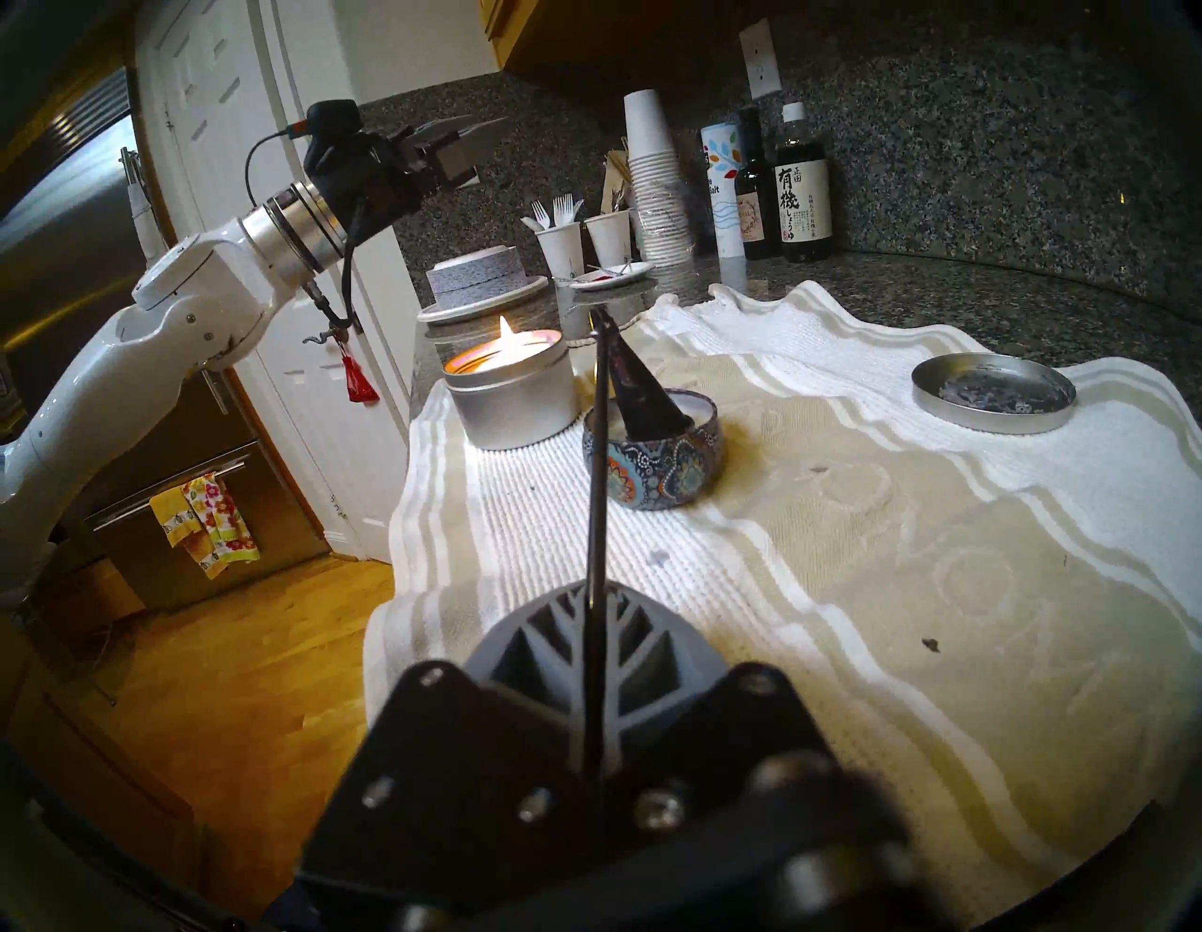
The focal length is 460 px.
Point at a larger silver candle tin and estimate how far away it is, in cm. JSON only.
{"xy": [511, 406], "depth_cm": 26.5}
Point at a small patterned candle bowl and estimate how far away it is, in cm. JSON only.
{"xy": [653, 474], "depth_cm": 17.8}
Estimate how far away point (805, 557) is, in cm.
14.9
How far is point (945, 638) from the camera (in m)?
0.11
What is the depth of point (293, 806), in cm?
92.6
